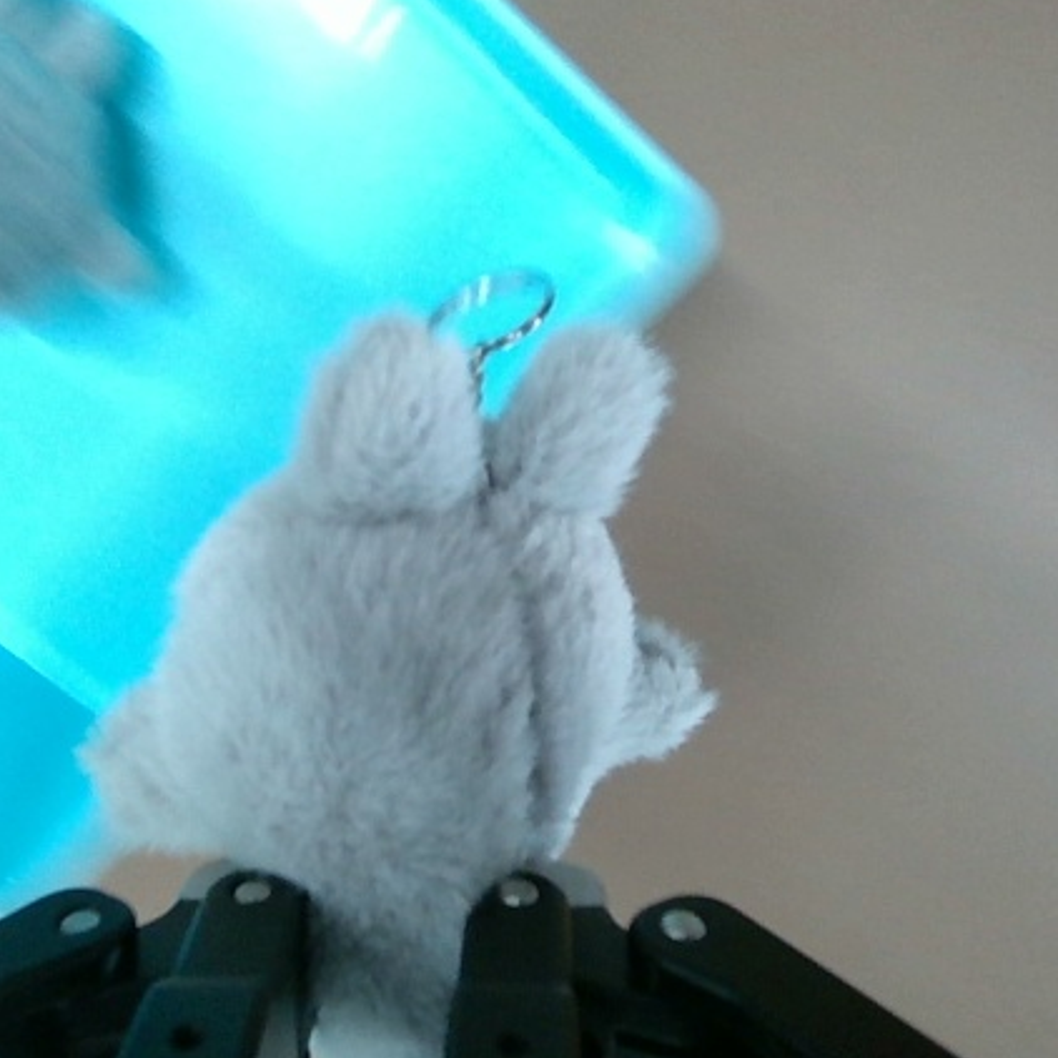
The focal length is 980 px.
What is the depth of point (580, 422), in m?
0.124
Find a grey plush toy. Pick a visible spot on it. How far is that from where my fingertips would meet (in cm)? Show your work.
Where the fingertips would meet: pixel (408, 854), depth: about 16.4 cm
Grey plush toy: pixel (392, 695), depth: about 11.7 cm
Forward = object depth - fingertip depth = 11.7 - 16.4 = -4.7 cm
Right of the fingertips: about 0.1 cm
Down from the fingertips: about -3.7 cm
Straight-line distance = sqrt(forward^2 + right^2 + down^2) = sqrt((-4.7)^2 + 0.1^2 + (-3.7)^2) = 6.0 cm
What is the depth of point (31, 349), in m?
0.359
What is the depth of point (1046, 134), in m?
0.322
